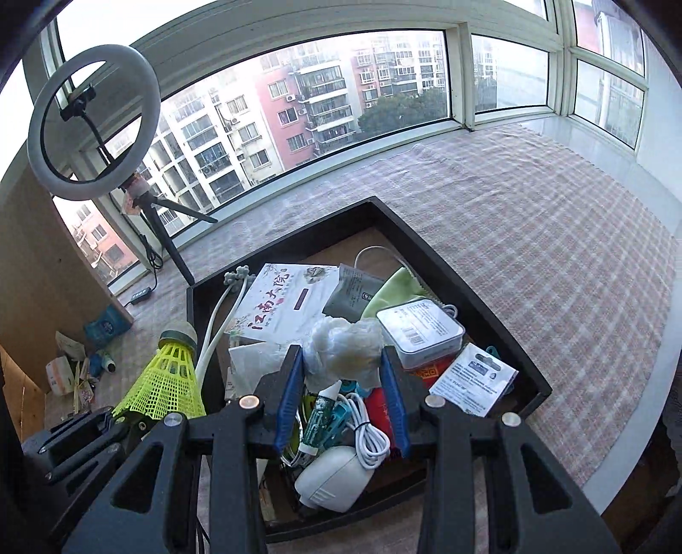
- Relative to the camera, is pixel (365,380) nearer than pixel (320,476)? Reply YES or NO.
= YES
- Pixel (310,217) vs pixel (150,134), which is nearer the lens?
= pixel (150,134)
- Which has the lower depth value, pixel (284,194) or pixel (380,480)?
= pixel (380,480)
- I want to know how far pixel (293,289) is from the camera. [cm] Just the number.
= 30.5
